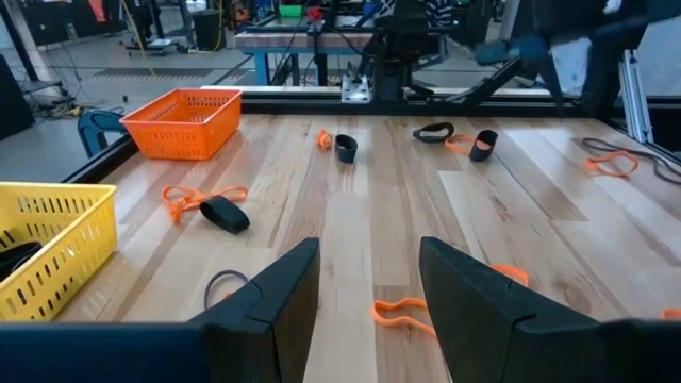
Scanning this image right to left, as in Arabic, would you reach the orange basket at [183, 126] after or before the centre?
After.
Splitting the photo down the middle, which half would be wrong to throw away if the part of the orange basket at [183, 126] is needed, left or right?
Left.
